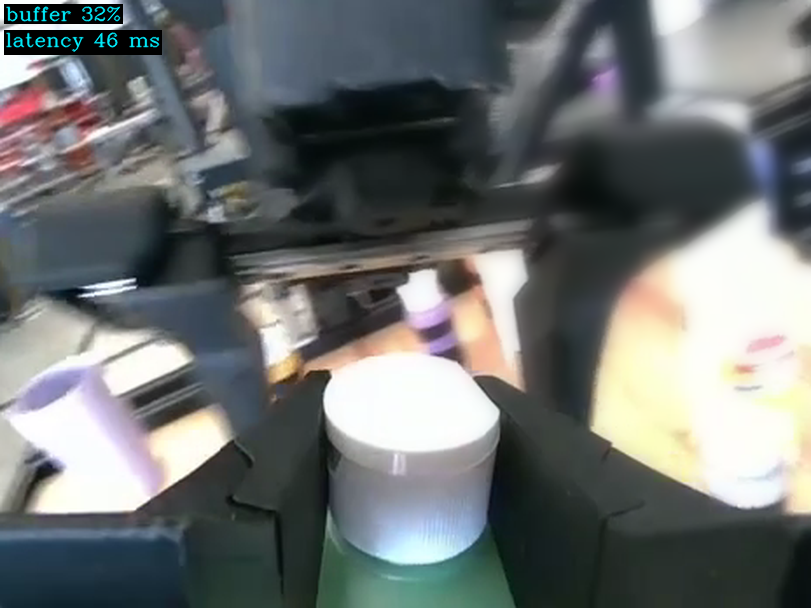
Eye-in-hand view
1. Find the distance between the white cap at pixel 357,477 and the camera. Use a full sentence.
The white cap at pixel 357,477 has a depth from the camera of 8.3 cm.
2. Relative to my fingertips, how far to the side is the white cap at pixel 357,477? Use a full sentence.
Relative to the jaws, the side-to-side position of the white cap at pixel 357,477 is 0.9 cm left.
